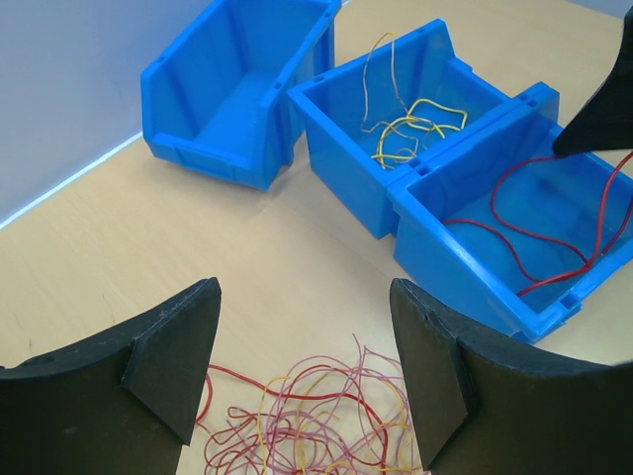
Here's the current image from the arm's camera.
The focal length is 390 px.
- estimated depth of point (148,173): 0.473 meters
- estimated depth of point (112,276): 0.401 meters
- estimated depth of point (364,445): 0.312 meters
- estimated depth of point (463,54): 0.566 meters
